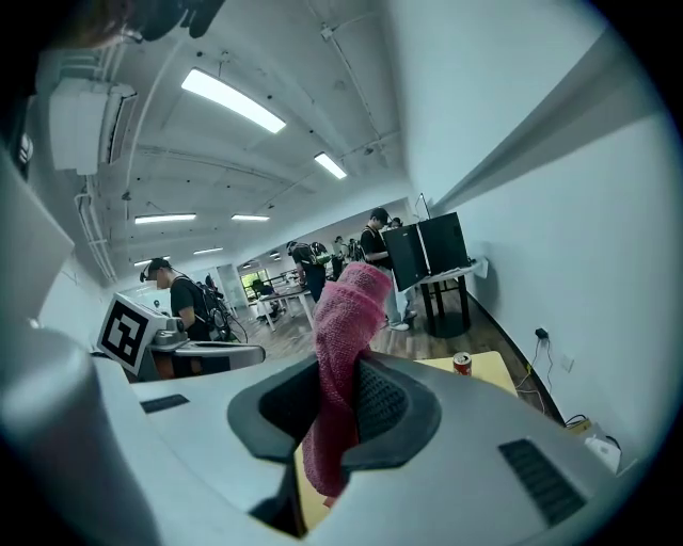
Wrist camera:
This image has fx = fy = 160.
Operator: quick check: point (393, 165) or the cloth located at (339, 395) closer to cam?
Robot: The cloth located at (339, 395), by the look of it.
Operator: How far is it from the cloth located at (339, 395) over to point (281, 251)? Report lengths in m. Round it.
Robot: That's roughly 5.5 meters.
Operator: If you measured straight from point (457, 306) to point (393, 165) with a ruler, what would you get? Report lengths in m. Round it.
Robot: Approximately 4.1 meters.
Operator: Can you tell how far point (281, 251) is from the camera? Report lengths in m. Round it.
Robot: I'd say 5.2 meters.
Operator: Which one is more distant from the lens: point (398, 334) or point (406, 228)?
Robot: It's point (398, 334).
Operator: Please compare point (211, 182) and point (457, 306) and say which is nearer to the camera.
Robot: That's point (457, 306).
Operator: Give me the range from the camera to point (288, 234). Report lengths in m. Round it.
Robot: Looks like 5.3 meters.
